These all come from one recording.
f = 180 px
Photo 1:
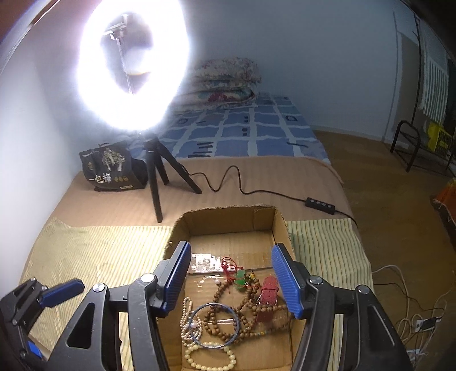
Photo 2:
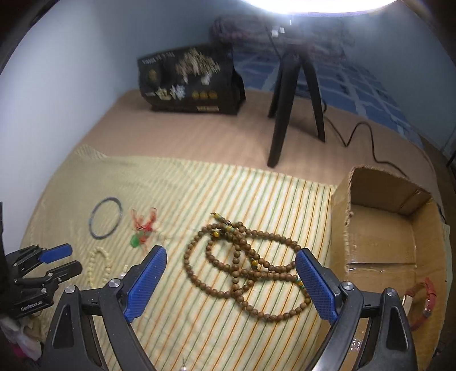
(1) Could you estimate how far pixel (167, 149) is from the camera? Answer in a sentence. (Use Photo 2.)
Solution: The range from the camera to pixel (167, 149) is 27.9cm.
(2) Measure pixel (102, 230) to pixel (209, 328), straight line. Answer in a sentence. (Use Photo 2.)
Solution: The distance of pixel (102, 230) from pixel (209, 328) is about 19.8cm.
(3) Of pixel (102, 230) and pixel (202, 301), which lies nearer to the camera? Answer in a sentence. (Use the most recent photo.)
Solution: Depth-wise, of pixel (102, 230) and pixel (202, 301), the nearer is pixel (202, 301).
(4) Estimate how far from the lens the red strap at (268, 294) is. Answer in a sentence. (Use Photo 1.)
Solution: The red strap at (268, 294) sits 18.2cm from the camera.
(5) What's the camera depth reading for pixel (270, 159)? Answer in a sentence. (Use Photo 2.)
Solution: Measured from the camera, pixel (270, 159) is 24.2cm away.
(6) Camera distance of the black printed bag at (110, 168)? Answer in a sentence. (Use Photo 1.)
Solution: In camera coordinates, the black printed bag at (110, 168) has a depth of 41.7cm.
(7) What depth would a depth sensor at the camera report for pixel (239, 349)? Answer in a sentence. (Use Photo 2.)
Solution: Seen from the camera, pixel (239, 349) lies at a depth of 12.3cm.
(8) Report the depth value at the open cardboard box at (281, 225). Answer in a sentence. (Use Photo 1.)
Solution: From where the picture was taken, the open cardboard box at (281, 225) is about 26.3cm away.
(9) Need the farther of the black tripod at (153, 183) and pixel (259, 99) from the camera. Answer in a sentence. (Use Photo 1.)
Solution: Comparing how far the black tripod at (153, 183) and pixel (259, 99) are from the camera, the farther is pixel (259, 99).
